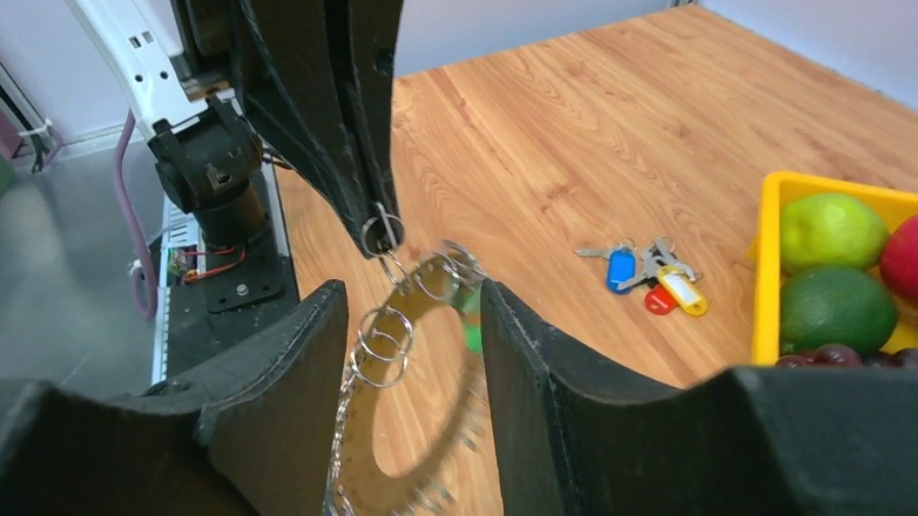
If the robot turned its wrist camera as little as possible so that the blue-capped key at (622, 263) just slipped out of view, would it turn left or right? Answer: Left
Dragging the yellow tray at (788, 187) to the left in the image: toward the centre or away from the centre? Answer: Toward the centre
